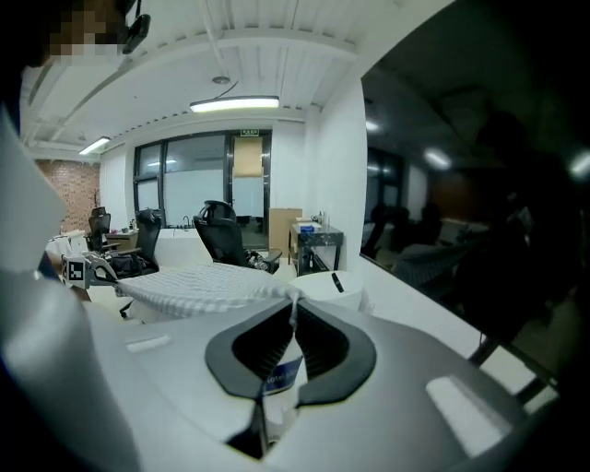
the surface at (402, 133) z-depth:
10.2 in.
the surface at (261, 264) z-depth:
48.9 in.
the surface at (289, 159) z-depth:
95.6 in.
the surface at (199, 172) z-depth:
96.8 in.
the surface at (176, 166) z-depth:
91.4 in.
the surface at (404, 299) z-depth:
26.0 in.
